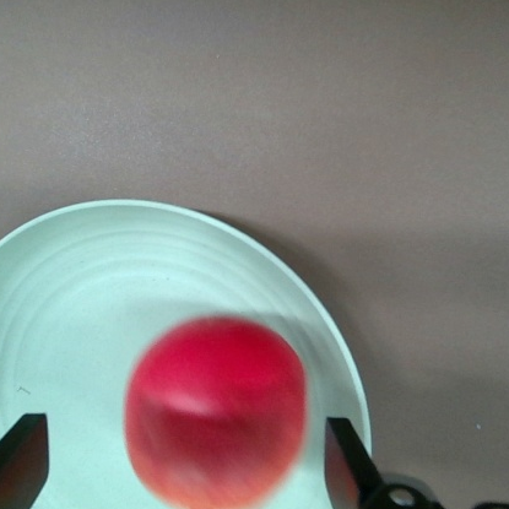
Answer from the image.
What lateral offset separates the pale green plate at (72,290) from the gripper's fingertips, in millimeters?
About 66 millimeters left, I think.
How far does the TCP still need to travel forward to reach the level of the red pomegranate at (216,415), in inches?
Approximately 0.8 inches.
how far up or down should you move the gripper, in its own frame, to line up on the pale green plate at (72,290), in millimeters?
Move the gripper 32 millimeters up.
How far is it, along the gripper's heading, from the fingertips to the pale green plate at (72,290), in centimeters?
Estimated 8.7 centimeters.
